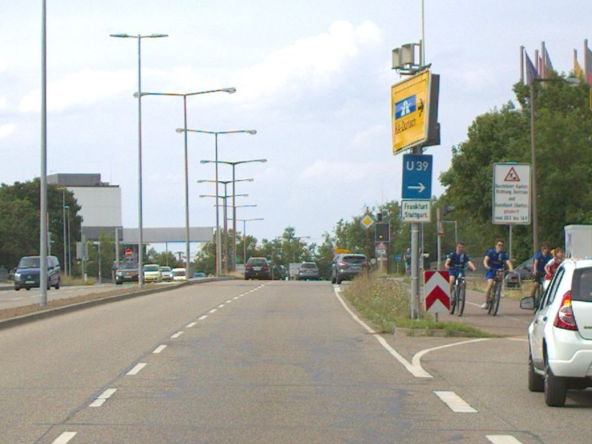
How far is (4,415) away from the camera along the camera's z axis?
21855mm

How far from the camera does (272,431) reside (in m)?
20.1

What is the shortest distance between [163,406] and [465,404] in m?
3.26

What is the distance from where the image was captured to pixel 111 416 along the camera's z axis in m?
21.9

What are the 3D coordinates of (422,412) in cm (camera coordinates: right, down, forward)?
(126, 188, 2281)

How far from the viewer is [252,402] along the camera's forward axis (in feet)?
78.8

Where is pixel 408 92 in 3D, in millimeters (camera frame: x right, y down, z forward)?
(2264, -2576, 46150)

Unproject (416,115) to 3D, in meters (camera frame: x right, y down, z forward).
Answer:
(2.44, -2.12, 46.41)

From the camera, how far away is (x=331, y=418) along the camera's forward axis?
70.6ft

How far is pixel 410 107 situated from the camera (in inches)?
1813

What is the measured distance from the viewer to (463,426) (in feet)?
69.0

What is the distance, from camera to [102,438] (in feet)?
63.5

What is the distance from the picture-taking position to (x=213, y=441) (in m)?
18.9
